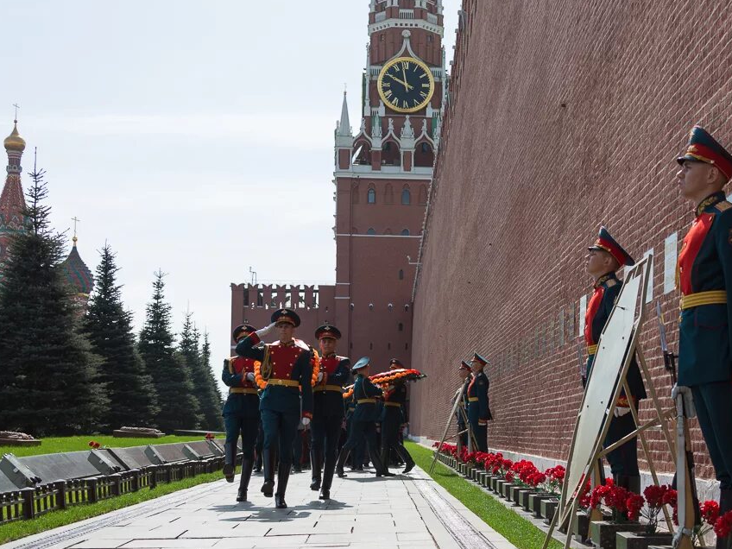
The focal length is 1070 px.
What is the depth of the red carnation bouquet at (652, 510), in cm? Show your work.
Opposite edges: (655, 484), (655, 532)
Real span ≈ 27.0 cm
Span in pixels = 532 - 484 = 48 px
Distance from the camera = focal length × real span / span in pixels = 1070 × 27.0 / 48 = 601.9 cm
